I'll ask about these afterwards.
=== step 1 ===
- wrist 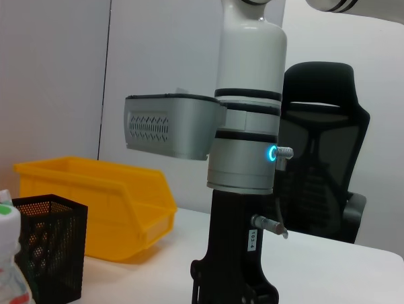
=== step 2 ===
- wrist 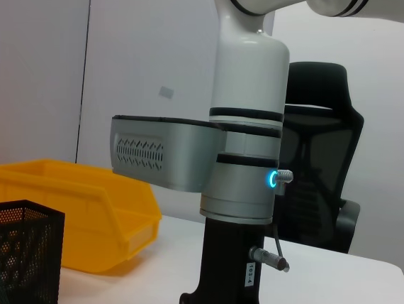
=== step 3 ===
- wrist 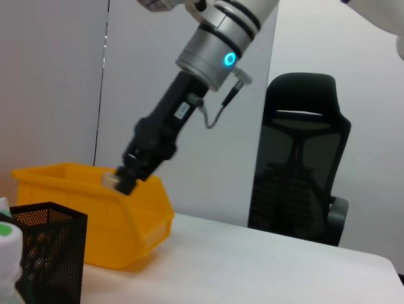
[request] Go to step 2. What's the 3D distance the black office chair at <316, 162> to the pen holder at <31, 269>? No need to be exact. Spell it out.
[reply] Five feet.
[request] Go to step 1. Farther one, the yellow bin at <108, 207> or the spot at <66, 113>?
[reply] The spot at <66, 113>.
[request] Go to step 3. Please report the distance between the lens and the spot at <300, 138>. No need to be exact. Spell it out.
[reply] Six feet.
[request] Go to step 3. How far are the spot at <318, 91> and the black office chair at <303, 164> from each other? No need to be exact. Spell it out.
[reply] One foot.
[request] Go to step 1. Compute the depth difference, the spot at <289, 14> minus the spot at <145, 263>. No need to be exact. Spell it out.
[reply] Six feet.
